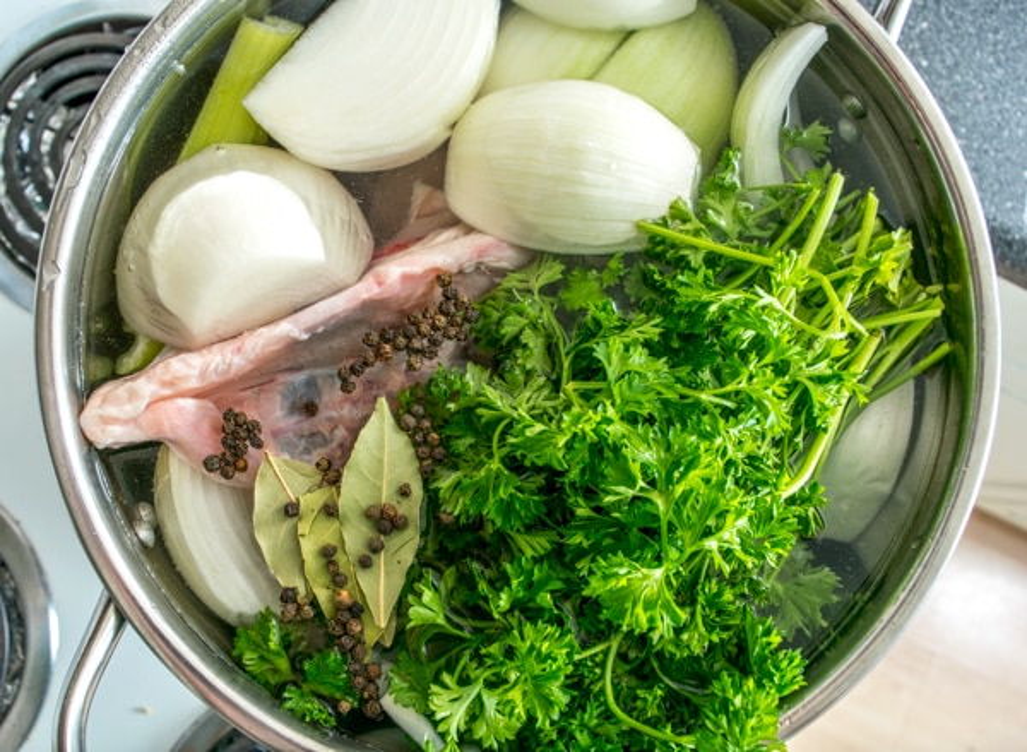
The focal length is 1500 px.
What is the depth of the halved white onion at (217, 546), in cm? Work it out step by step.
Edge pixels: (175, 453), (227, 623)
Actual size: about 5.7 cm
Size in the image = sqrt((227 - 175)^2 + (623 - 453)^2) = 178 px
Depth = focal length * actual size / size in the image = 1500 * 5.7 / 178 = 48.0 cm
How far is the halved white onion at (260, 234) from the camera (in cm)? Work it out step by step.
Edge pixels: (119, 246), (374, 246)
Actual size: about 8.0 cm
Size in the image = 374 - 119 = 255 px
Depth = focal length * actual size / size in the image = 1500 * 8.0 / 255 = 47.1 cm
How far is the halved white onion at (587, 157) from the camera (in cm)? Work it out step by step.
Edge pixels: (444, 171), (701, 169)
Actual size: about 8.1 cm
Size in the image = sqrt((701 - 444)^2 + (171 - 169)^2) = 257 px
Depth = focal length * actual size / size in the image = 1500 * 8.1 / 257 = 47.3 cm
